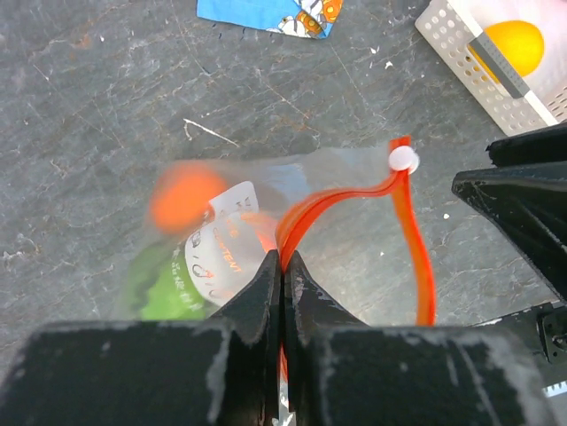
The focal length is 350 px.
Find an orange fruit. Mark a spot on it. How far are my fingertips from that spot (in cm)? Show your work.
Where the fingertips would meet: at (283, 257), depth ≈ 14.9 cm
Orange fruit: at (183, 190), depth ≈ 39.4 cm
Forward = object depth − fingertip depth = 39.4 − 14.9 = 24.5 cm
Right of the fingertips ≈ -11.7 cm
Down from the fingertips ≈ -4.4 cm
Distance = √(forward² + right² + down²) = √(24.5² + (-11.7)² + (-4.4)²) = 27.5 cm
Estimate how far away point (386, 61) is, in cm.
42.1
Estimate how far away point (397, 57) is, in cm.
42.3
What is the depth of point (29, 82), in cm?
36.8
